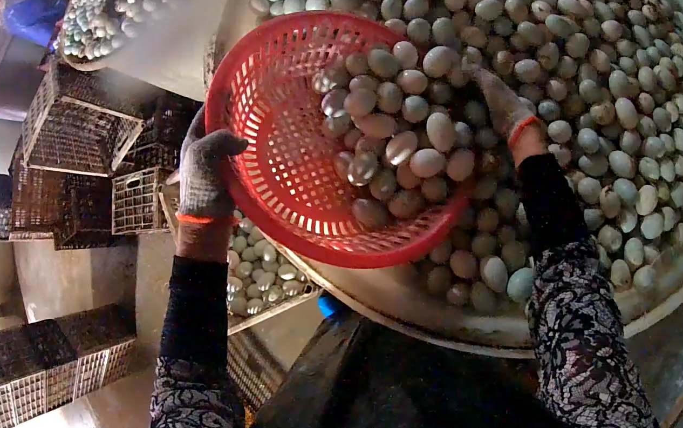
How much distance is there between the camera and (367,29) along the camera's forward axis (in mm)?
476

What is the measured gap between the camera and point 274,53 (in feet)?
1.46

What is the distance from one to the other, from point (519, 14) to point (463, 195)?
1.197 ft

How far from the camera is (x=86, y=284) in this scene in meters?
1.82

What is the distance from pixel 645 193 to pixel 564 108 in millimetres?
201

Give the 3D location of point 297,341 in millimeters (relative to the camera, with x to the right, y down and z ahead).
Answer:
(-202, 563, 1387)

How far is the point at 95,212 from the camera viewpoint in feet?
4.73

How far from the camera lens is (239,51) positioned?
0.37 m

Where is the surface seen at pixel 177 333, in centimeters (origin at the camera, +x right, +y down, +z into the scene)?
(-18.0, 12.5, 31.0)

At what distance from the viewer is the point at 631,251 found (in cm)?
37.0

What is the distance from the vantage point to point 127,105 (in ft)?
3.34

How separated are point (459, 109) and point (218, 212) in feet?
1.20

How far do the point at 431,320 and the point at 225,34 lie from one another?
1.991 feet

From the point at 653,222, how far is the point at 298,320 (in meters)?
1.33

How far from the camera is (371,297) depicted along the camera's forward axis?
0.46m

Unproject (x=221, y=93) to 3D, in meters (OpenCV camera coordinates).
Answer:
(-0.144, -0.147, 0.363)

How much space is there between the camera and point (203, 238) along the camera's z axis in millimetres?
327
